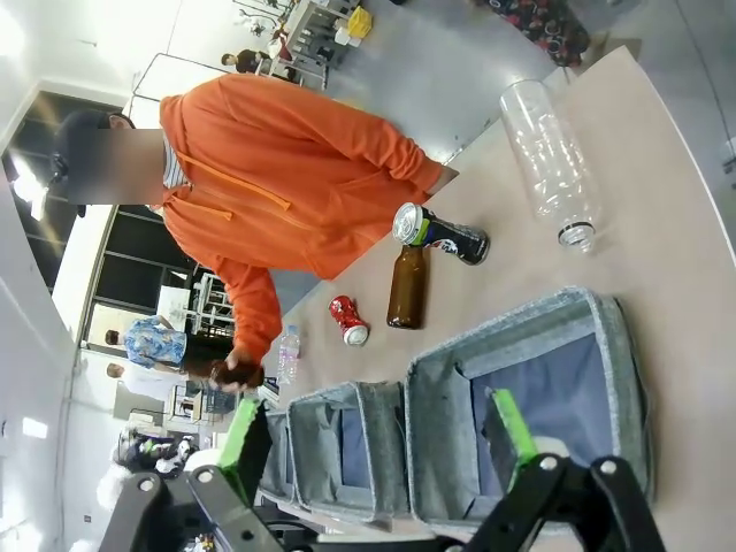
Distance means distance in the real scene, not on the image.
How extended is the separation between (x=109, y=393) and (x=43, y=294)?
195.5cm

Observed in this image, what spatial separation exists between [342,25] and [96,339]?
207.71 inches

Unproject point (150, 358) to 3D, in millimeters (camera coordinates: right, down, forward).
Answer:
(-2469, 815, 4173)

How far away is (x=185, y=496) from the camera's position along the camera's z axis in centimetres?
9.0

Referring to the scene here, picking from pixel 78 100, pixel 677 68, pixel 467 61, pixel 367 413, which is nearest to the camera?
pixel 367 413

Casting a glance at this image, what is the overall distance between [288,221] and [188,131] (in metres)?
0.29

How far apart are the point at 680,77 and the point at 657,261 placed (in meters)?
1.26

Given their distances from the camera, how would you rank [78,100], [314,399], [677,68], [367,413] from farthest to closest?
1. [78,100]
2. [677,68]
3. [314,399]
4. [367,413]

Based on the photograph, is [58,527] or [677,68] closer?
[677,68]

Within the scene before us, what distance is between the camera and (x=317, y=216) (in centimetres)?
85.9

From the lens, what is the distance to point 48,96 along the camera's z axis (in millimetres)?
4387

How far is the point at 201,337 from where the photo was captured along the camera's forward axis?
473.0 centimetres

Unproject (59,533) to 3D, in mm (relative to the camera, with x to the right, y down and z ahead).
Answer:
(-4461, 3562, 3914)

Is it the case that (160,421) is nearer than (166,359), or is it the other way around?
(166,359)

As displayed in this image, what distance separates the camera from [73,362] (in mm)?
4952

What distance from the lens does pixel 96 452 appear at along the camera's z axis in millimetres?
4665

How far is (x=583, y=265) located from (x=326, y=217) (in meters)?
0.56

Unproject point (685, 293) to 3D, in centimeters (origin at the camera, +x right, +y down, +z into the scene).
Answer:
(29.9, 0.7, 30.8)

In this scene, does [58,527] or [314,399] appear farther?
[58,527]

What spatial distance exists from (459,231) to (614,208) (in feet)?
0.70

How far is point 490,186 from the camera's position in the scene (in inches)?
23.17

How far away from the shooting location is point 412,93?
2851 mm

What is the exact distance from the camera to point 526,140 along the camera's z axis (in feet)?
1.70
